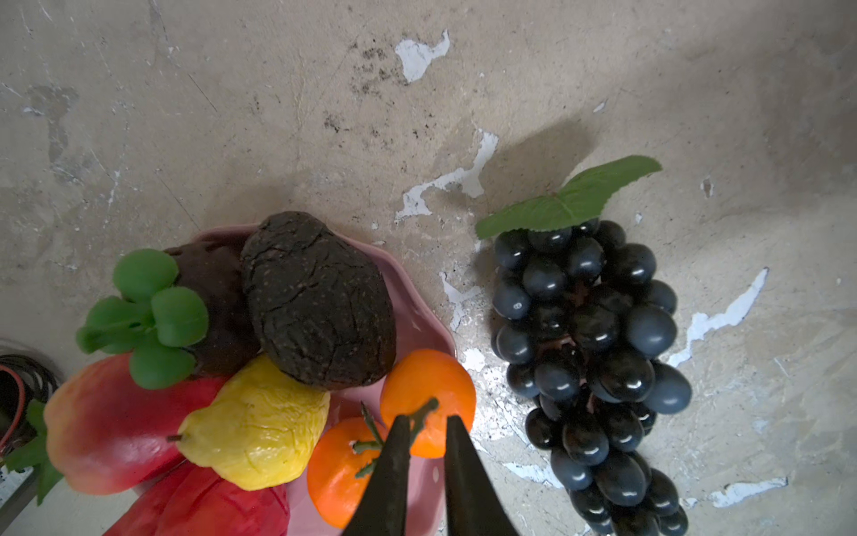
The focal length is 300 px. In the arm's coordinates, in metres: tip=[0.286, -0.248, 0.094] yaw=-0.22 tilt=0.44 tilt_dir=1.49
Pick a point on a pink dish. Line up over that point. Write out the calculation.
Pink dish: pixel (421, 332)
Going straight down, the gripper lands at: (430, 398)
Offset right in the image ≈ -0.007 m
Offset up in the image ≈ 0.014 m
Image right, in the arm's axes = (cos(yaw), sin(yaw)) = (cos(-0.22), sin(-0.22)) = (0.976, -0.218)
Image up, in the arm's axes = (-sin(yaw), cos(yaw)) = (0.218, 0.976)
Move = offset right * image right + offset up * image up = -0.007 * (0.976, -0.218) + 0.014 * (0.218, 0.976) = (-0.004, 0.015) m
Target = tip + move = (0.286, -0.248) + (-0.004, 0.015) = (0.282, -0.233) m
Length of the move = sqrt((-0.004)^2 + 0.015^2) = 0.016 m
Lined up to begin with (within 0.02 m)? 0.016 < 0.02, so yes
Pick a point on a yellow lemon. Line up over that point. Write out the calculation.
Yellow lemon: pixel (254, 434)
Going straight down, the gripper lands at: (430, 398)
Offset right in the image ≈ -0.070 m
Offset up in the image ≈ -0.015 m
Image right, in the arm's axes = (cos(yaw), sin(yaw)) = (cos(-0.22), sin(-0.22)) = (0.976, -0.218)
Image up, in the arm's axes = (-sin(yaw), cos(yaw)) = (0.218, 0.976)
Move = offset right * image right + offset up * image up = -0.070 * (0.976, -0.218) + (-0.015) * (0.218, 0.976) = (-0.072, 0.001) m
Target = tip + move = (0.286, -0.248) + (-0.072, 0.001) = (0.214, -0.247) m
Length of the move = sqrt((-0.072)^2 + 0.001^2) = 0.072 m
Lined up to begin with (within 0.02 m)? 0.072 >= 0.02, so no
